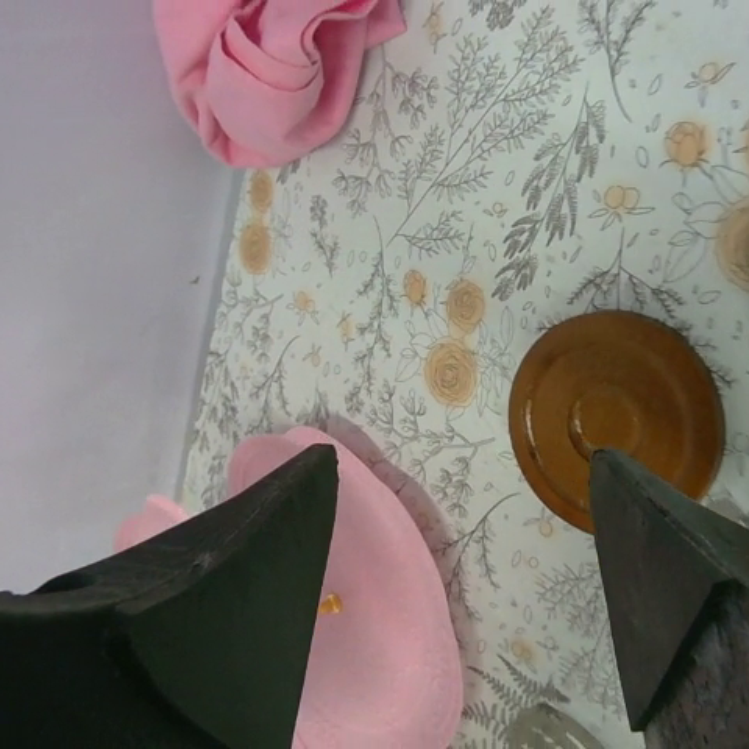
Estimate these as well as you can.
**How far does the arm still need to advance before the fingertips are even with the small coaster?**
4.5 inches

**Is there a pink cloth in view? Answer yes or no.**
yes

